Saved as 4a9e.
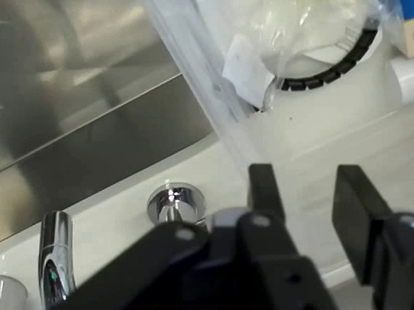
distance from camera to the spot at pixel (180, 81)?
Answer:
0.609 metres
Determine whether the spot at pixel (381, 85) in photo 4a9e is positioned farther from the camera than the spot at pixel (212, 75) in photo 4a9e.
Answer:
Yes
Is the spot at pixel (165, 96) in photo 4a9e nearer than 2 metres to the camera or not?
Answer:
Yes
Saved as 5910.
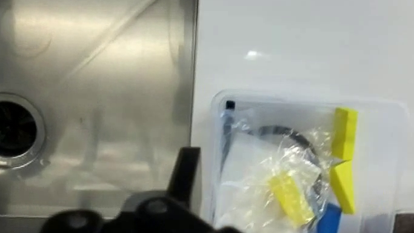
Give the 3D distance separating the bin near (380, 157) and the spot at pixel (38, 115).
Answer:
0.504 metres
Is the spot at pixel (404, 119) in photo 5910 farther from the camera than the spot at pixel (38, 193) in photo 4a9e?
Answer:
No
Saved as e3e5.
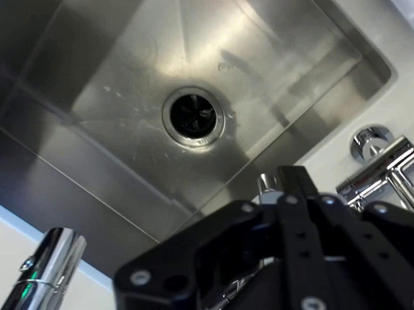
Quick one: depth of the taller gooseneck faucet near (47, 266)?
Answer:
0.202 metres
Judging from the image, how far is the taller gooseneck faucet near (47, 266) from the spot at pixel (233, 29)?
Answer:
0.439 metres
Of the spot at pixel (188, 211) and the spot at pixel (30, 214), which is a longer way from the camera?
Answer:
The spot at pixel (188, 211)
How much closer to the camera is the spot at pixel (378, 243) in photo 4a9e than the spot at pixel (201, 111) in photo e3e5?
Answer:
0.459 metres
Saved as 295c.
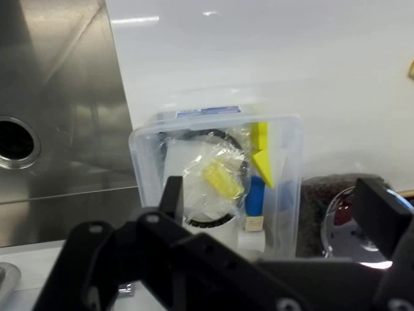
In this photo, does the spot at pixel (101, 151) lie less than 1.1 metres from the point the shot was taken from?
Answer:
Yes
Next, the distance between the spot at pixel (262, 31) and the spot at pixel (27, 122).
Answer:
0.480 metres
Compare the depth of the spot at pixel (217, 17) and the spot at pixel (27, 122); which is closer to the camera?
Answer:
The spot at pixel (217, 17)
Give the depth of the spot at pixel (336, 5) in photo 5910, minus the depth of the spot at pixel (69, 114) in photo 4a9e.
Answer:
-0.090 metres
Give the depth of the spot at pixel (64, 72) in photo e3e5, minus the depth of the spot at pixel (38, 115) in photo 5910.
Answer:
-0.107 metres
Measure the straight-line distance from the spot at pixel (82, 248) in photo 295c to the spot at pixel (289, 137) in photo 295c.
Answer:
0.426 metres
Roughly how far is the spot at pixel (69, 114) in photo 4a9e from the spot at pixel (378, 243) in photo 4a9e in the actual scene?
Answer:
0.527 metres
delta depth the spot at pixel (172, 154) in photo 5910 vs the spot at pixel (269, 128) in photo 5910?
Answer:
0.192 metres
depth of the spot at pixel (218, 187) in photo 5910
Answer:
0.517 metres
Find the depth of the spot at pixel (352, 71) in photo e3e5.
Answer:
0.511 metres
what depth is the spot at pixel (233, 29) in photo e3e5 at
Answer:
0.515 metres
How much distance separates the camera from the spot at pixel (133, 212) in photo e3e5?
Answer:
0.715 metres
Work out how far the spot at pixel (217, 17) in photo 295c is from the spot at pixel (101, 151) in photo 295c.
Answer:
0.387 metres
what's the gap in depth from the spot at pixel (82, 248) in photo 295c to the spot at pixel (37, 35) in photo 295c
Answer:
0.446 metres
